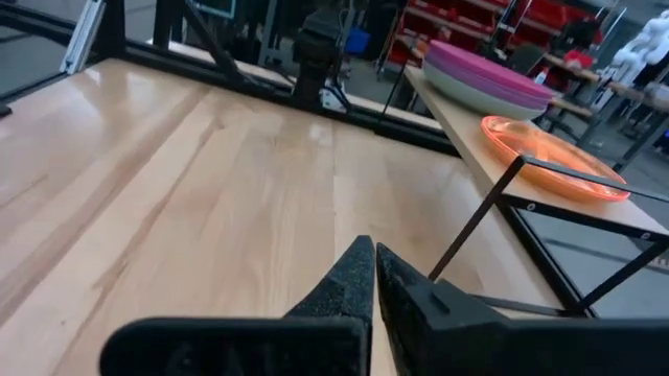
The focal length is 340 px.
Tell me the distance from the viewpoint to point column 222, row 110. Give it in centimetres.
55.8 cm
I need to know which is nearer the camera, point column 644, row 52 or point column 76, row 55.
point column 76, row 55
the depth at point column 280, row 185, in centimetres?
43.8 cm
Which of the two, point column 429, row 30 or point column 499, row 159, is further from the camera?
point column 429, row 30
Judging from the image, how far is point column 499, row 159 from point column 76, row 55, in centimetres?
61.1 cm
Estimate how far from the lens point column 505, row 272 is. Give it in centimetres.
43.5 cm
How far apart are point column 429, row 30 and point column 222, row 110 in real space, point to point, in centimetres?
367.6 cm
